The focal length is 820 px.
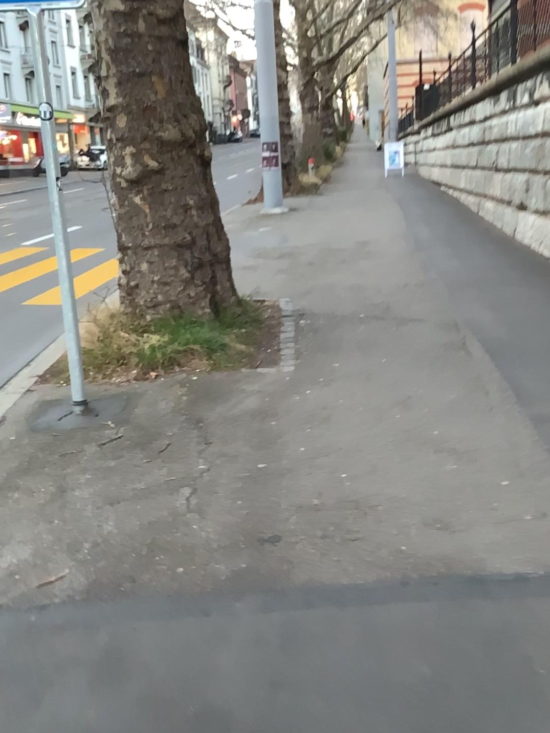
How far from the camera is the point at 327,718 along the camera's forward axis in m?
2.17

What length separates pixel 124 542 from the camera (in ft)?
10.7

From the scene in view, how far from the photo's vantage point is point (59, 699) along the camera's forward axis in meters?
2.36

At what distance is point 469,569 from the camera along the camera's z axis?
2809 millimetres

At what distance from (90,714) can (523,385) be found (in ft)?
10.1

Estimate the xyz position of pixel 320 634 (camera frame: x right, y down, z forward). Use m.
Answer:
(0.14, 0.82, 2.54)

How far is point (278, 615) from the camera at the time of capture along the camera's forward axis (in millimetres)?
2670

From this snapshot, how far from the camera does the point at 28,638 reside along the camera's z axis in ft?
8.82

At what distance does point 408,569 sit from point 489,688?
67 centimetres

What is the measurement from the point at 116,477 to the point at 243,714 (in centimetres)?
184

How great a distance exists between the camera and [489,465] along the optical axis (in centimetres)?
361

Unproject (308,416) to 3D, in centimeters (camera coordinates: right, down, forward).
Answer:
(19, 27, 449)

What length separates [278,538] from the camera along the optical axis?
3180mm

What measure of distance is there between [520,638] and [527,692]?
0.78 ft

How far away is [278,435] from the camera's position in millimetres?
4259

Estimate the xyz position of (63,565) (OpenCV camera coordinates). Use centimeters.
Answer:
(-79, 75, 314)
